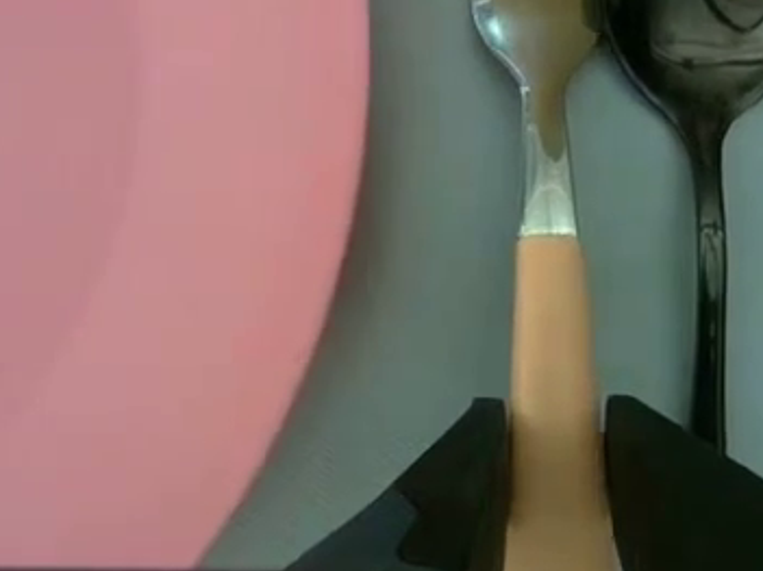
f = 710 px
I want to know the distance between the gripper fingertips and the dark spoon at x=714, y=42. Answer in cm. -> My estimate: 6.9 cm.
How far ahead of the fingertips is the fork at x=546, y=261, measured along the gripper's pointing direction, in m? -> Estimated 0.007 m.
